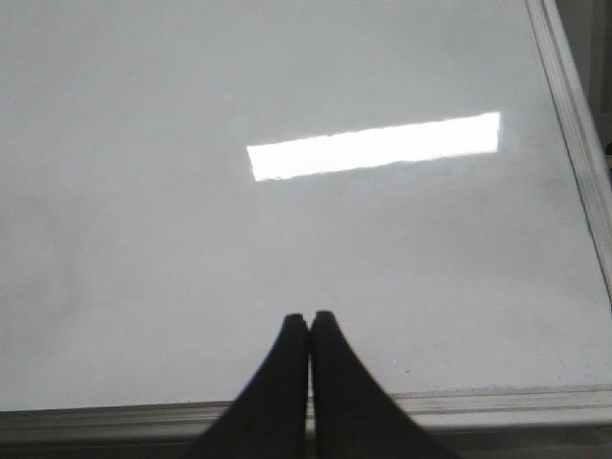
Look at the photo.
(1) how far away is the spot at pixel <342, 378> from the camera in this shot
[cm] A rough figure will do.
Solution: 8 centimeters.
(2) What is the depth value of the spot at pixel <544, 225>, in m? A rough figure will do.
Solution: 0.28 meters.
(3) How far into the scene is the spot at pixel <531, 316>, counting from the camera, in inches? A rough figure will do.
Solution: 10 inches.
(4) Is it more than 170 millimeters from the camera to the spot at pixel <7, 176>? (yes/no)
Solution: Yes.
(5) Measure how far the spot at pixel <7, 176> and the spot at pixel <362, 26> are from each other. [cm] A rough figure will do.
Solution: 28 centimeters.
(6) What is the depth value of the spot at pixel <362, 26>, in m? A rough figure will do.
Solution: 0.35 meters.
